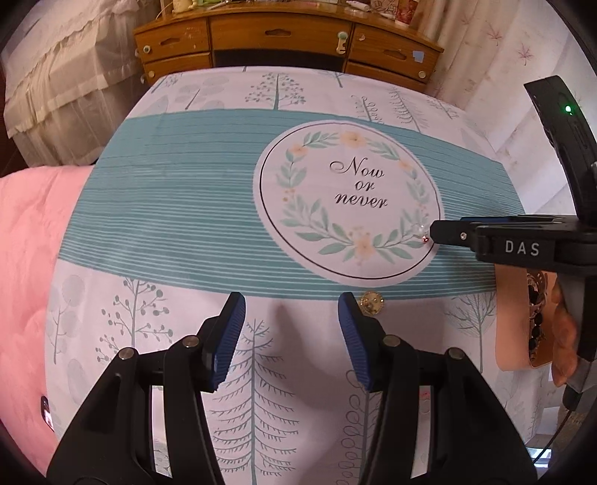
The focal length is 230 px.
Input: Depth to the spot at (249,314), please. In m, please. Roughly is fine. Reply in plain English.
Output: It's roughly 0.16 m from the lens.
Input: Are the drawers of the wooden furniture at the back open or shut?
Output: The drawers are shut.
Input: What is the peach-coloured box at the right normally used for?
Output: Holding small items
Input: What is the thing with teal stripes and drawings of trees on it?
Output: A tablecloth
